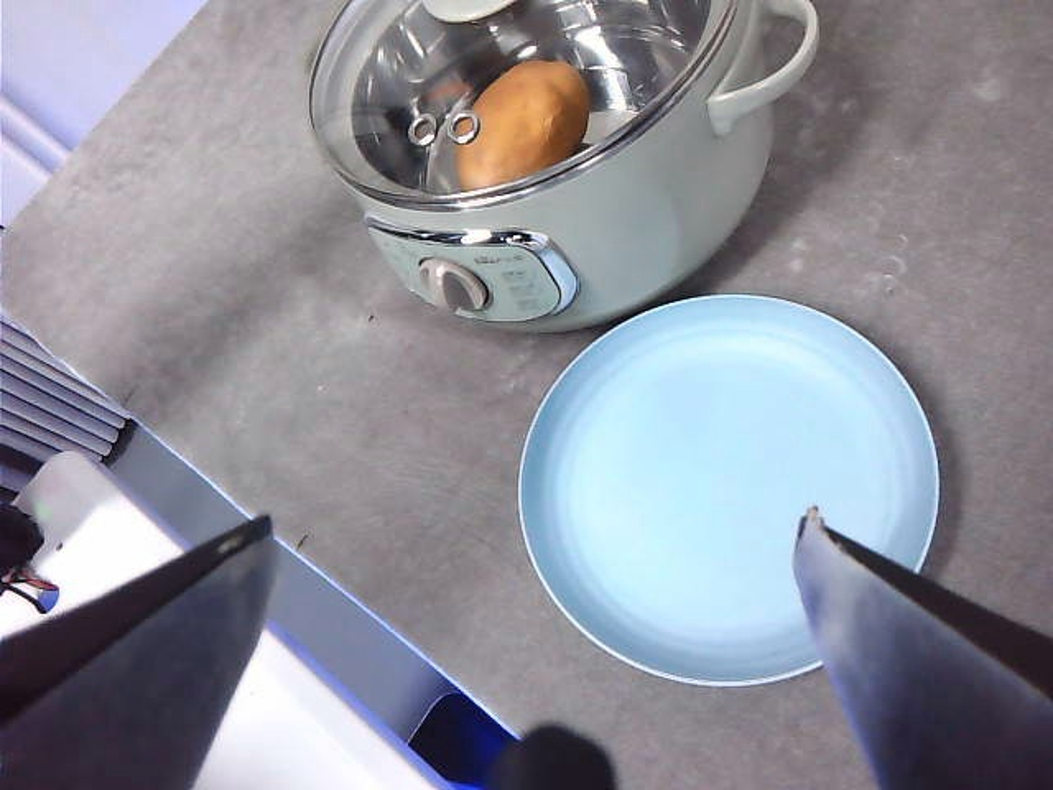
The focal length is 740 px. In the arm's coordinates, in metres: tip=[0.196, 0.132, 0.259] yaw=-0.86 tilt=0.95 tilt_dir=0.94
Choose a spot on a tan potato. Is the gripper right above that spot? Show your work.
Tan potato: pixel (532, 111)
Going straight down, the gripper lands at: (698, 721)
Gap right in the picture: about -0.046 m
Gap up in the picture: about 0.292 m
Picture right, in the arm's axes = (cos(yaw), sin(yaw)) = (cos(-0.86), sin(-0.86)) = (0.652, -0.758)
Picture up, in the arm's axes = (-sin(yaw), cos(yaw)) = (0.758, 0.652)
Move = gap right * picture right + gap up * picture up = -0.046 * (0.652, -0.758) + 0.292 * (0.758, 0.652) = (0.191, 0.225) m
Goal = tip + move = (0.196, 0.132) + (0.191, 0.225) = (0.387, 0.357) m
Length of the move = sqrt(0.191^2 + 0.225^2) = 0.295 m
Lined up (within 0.02 m)? 0.295 >= 0.02, so no
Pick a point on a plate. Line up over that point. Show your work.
Plate: pixel (718, 415)
Going straight down, the gripper lands at: (698, 721)
Gap right in the picture: about 0.027 m
Gap up in the picture: about 0.147 m
Picture right, in the arm's axes = (cos(yaw), sin(yaw)) = (cos(-0.86), sin(-0.86)) = (0.652, -0.758)
Picture up, in the arm's axes = (-sin(yaw), cos(yaw)) = (0.758, 0.652)
Move = gap right * picture right + gap up * picture up = 0.027 * (0.652, -0.758) + 0.147 * (0.758, 0.652) = (0.129, 0.075) m
Goal = tip + move = (0.196, 0.132) + (0.129, 0.075) = (0.325, 0.207) m
Length of the move = sqrt(0.129^2 + 0.075^2) = 0.149 m
Lined up before moving (within 0.02 m)? 0.149 >= 0.02, so no
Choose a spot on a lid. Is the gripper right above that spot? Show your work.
Lid: pixel (397, 74)
Going straight down, the gripper lands at: (698, 721)
Gap right in the picture: about -0.134 m
Gap up in the picture: about 0.356 m
Picture right, in the arm's axes = (cos(yaw), sin(yaw)) = (cos(-0.86), sin(-0.86)) = (0.652, -0.758)
Picture up, in the arm's axes = (-sin(yaw), cos(yaw)) = (0.758, 0.652)
Move = gap right * picture right + gap up * picture up = -0.134 * (0.652, -0.758) + 0.356 * (0.758, 0.652) = (0.182, 0.334) m
Goal = tip + move = (0.196, 0.132) + (0.182, 0.334) = (0.378, 0.466) m
Length of the move = sqrt(0.182^2 + 0.334^2) = 0.380 m
Lined up (within 0.02 m)? 0.380 >= 0.02, so no
